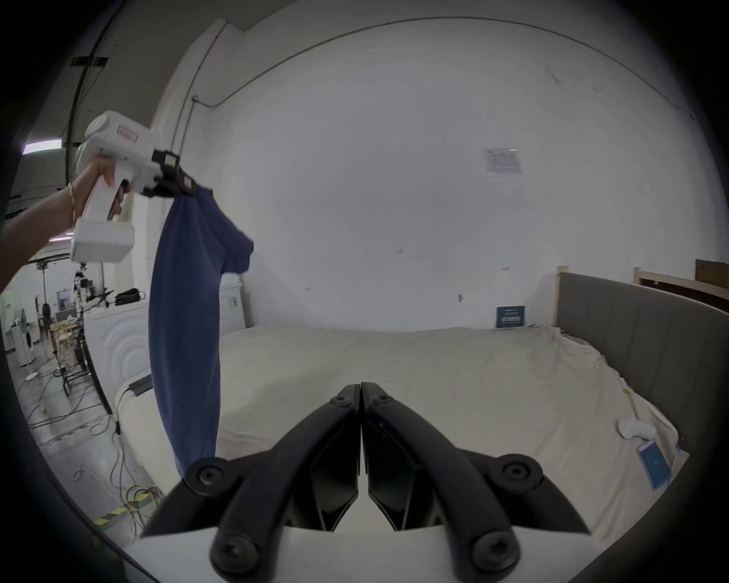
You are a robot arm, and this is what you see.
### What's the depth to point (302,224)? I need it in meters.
1.407 meters.

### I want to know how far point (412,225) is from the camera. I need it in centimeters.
117.7 centimeters.

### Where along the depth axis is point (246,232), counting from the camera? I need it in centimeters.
159.7 centimeters.

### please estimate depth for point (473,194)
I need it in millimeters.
1032 millimeters.

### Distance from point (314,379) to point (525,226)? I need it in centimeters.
129.6 centimeters.

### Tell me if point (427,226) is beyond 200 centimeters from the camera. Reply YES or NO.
NO.

